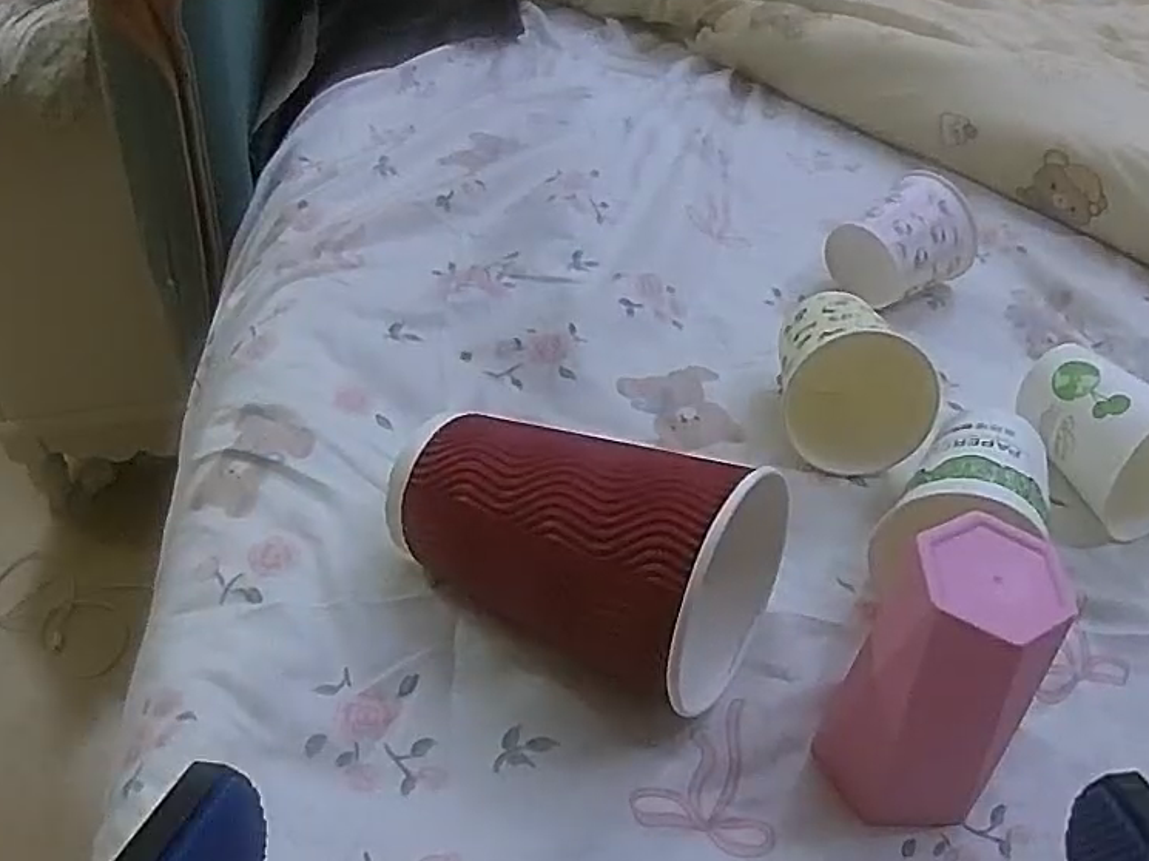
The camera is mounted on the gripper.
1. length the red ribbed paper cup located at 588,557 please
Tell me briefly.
14.0 cm or so.
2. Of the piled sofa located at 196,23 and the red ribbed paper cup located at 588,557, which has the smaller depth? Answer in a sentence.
The red ribbed paper cup is the nearer one.
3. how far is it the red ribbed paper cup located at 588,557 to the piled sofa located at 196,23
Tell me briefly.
About 41.6 cm apart.
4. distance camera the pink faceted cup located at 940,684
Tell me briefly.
Estimated at 26.1 cm.
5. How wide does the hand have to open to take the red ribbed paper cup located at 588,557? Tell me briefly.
7.8 cm wide.
